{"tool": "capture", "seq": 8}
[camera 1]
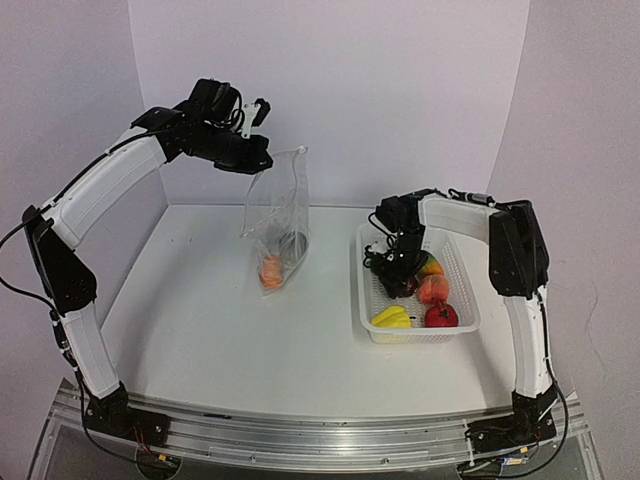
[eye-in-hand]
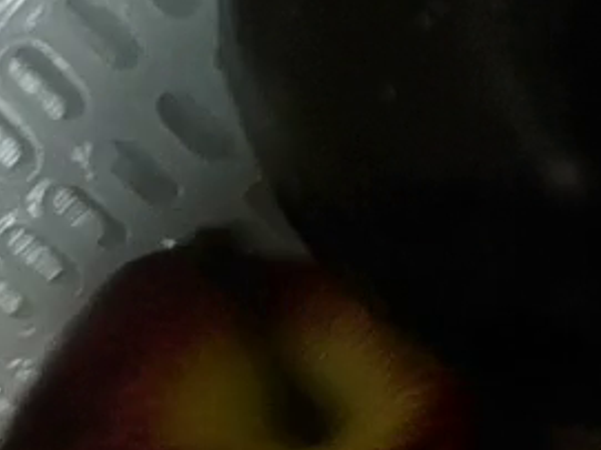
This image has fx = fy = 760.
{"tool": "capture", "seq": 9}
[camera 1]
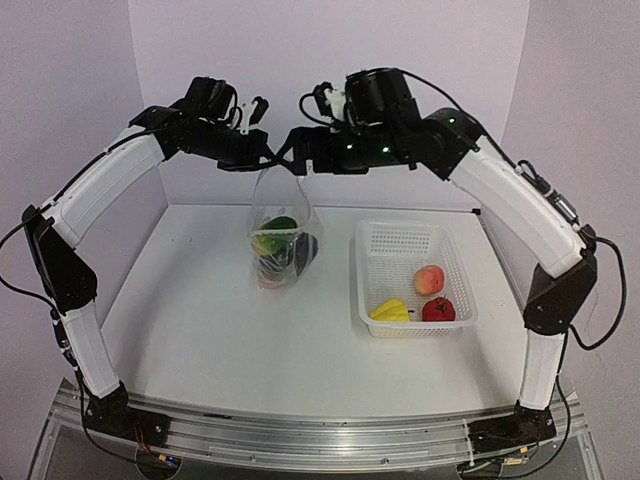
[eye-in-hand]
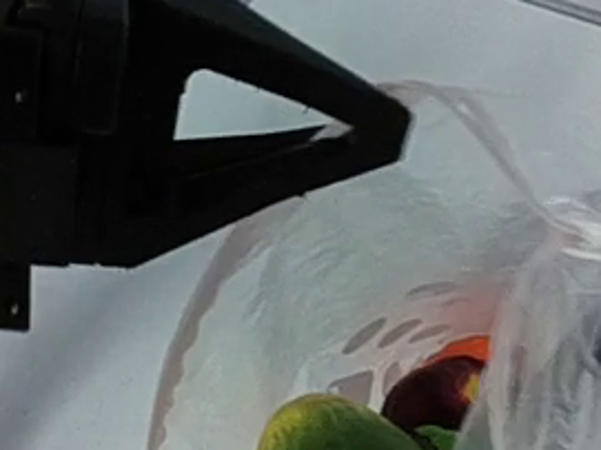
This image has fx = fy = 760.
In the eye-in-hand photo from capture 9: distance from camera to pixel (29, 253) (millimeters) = 142
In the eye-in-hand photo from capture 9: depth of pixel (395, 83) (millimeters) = 664
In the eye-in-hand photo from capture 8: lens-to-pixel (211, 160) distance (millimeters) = 95
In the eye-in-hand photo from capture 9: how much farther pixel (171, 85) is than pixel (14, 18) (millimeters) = 28
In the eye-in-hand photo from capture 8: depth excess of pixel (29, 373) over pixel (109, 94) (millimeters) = 23
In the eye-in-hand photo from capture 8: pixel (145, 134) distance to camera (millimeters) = 92
